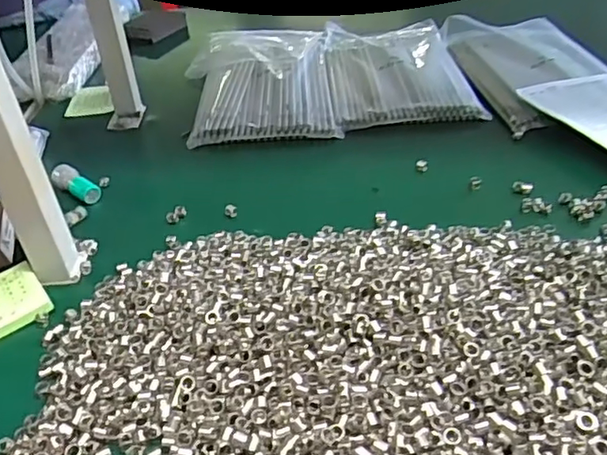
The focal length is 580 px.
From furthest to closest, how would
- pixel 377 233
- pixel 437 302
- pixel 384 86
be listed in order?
pixel 384 86, pixel 377 233, pixel 437 302

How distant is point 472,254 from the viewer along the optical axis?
487 mm

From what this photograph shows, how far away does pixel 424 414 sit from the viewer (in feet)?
1.188

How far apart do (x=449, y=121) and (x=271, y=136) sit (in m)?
0.224

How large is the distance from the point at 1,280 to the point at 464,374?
0.395m

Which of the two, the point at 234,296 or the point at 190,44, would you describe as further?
the point at 190,44

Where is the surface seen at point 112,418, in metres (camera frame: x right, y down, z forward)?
(-0.127, 0.127, 0.386)

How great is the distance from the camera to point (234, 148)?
708 millimetres

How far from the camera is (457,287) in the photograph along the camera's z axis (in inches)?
17.07

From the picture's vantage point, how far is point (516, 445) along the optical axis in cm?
34.8

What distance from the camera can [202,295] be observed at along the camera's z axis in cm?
45.6

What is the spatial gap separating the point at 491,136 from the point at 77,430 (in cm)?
54.0

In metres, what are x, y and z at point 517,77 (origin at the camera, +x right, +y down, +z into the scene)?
(0.278, -0.194, 0.749)

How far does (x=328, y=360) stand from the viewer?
1.286 ft

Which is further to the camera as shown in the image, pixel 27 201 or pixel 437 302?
pixel 27 201

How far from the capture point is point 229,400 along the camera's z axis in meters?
0.379

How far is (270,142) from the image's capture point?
71.3cm

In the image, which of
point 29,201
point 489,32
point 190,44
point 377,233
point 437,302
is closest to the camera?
point 437,302

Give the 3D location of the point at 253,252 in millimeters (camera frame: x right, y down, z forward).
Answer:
(-44, 22, 512)

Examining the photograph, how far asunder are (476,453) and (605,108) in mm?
488

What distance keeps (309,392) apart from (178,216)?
27.2 centimetres

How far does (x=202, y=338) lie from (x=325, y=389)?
10.6cm
